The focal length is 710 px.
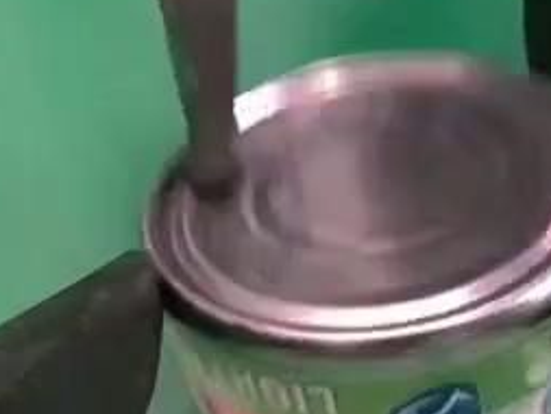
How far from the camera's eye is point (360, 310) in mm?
108

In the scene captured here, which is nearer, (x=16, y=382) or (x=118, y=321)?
(x=16, y=382)

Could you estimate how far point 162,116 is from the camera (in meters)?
0.198

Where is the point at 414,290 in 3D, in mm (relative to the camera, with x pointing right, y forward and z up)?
(22, 110, -13)

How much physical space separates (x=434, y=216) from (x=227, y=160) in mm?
40

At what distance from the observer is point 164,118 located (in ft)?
0.646

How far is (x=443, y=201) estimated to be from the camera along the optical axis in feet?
0.419

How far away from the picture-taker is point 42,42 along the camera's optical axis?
0.713 feet

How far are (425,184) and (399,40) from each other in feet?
0.318

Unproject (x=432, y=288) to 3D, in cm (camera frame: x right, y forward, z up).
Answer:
(2.4, 10.9, -1.2)

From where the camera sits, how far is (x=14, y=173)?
0.608 feet

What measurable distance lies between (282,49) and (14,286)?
0.103 metres

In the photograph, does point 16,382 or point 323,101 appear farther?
point 323,101

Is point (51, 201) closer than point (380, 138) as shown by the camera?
No

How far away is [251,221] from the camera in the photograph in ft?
0.425

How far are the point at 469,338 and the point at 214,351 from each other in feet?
0.127

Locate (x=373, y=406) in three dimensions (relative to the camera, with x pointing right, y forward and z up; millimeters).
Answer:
(15, 107, -30)

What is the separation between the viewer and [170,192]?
136mm

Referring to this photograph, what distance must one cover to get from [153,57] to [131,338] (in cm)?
13.7

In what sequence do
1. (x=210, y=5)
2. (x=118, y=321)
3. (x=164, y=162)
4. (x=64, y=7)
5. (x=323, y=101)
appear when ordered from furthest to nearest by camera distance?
(x=64, y=7) → (x=164, y=162) → (x=323, y=101) → (x=210, y=5) → (x=118, y=321)

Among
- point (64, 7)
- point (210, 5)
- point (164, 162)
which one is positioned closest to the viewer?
point (210, 5)

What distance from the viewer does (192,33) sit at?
0.423ft

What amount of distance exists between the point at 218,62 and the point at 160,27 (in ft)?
0.328
